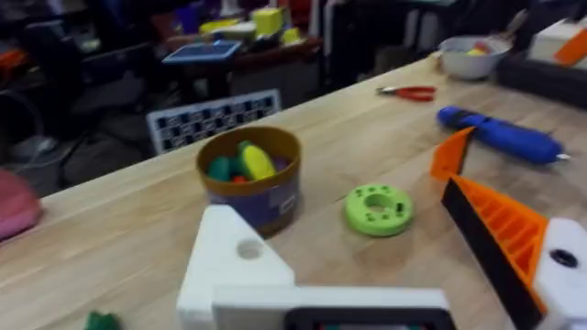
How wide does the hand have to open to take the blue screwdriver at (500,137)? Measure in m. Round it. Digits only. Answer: 0.05
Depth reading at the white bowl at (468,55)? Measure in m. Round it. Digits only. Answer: 0.77
